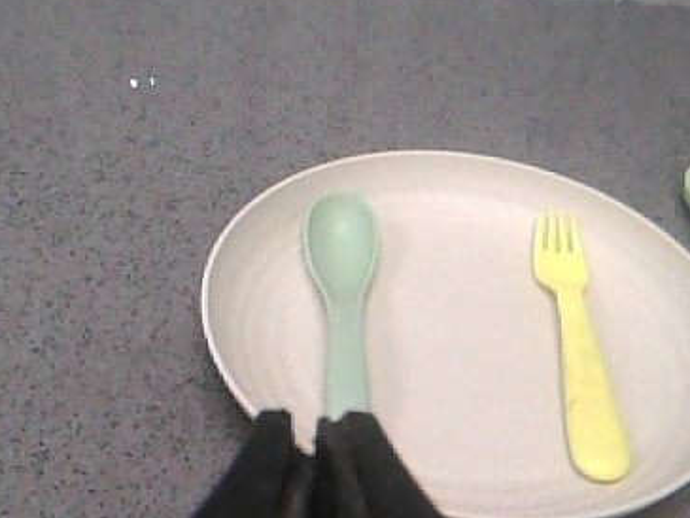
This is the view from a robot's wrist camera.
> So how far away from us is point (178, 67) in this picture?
23.2 inches.
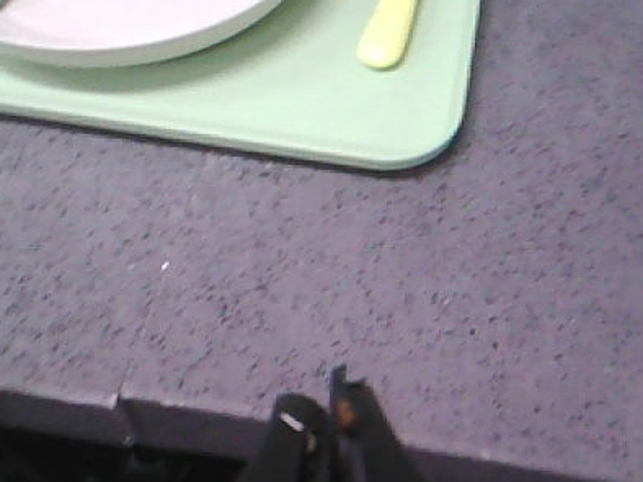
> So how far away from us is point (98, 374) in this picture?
11.9 inches.
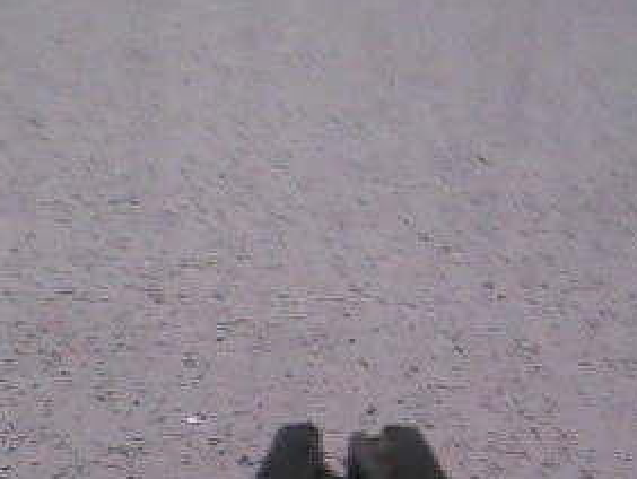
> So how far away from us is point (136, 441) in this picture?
11.8 inches.
